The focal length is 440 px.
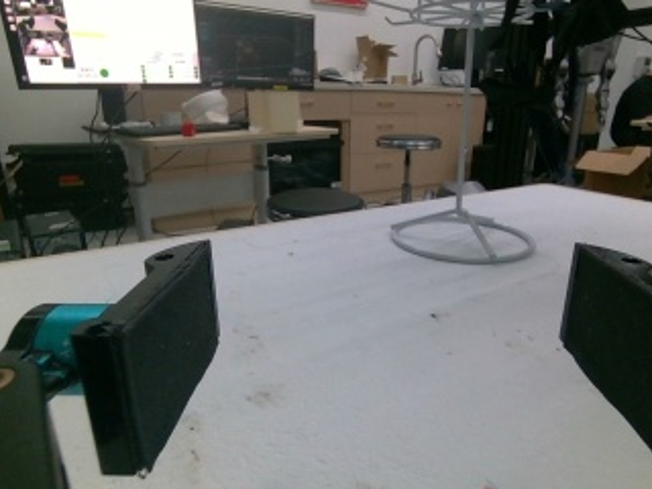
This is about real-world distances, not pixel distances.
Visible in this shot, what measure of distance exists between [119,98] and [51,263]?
4.875 ft

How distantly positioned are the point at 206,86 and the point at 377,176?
4.039ft

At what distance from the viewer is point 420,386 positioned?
0.220m

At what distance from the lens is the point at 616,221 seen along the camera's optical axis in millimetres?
505

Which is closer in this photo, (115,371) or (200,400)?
(115,371)

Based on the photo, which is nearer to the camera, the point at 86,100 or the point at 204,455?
the point at 204,455

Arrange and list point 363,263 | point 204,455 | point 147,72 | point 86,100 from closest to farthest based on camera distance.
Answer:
1. point 204,455
2. point 363,263
3. point 147,72
4. point 86,100

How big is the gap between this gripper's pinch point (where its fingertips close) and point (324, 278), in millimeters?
239

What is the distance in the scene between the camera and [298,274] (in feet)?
1.180

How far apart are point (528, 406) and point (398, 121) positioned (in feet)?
8.696

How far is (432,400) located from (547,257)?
242 millimetres

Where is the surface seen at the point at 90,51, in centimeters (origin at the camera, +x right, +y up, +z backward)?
(-77.2, 63.3, -148.2)

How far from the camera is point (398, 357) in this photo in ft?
0.804

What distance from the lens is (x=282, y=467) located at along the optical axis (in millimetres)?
174

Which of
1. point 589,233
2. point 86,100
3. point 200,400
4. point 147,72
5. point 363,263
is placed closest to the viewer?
point 200,400

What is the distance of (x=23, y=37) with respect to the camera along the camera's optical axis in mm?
1362

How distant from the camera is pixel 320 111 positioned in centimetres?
240.2

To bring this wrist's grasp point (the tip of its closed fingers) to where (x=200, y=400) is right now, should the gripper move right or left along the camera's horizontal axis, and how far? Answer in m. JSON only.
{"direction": "left", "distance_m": 0.075}

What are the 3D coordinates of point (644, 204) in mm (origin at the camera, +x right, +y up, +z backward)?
(433, 54, -576)

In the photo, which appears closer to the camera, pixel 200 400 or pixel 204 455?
pixel 204 455

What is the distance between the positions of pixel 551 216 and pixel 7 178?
2.640 metres

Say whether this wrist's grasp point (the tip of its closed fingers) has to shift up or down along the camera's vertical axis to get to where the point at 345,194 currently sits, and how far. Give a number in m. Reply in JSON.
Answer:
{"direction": "up", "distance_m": 0.174}

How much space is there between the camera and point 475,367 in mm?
234

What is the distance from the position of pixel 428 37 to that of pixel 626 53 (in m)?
1.411

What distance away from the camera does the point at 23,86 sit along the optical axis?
4.609 feet

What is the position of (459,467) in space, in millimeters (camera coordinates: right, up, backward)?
(53, -88, -172)

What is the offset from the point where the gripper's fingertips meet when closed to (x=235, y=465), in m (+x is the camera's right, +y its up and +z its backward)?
(-0.051, -0.080, -0.063)
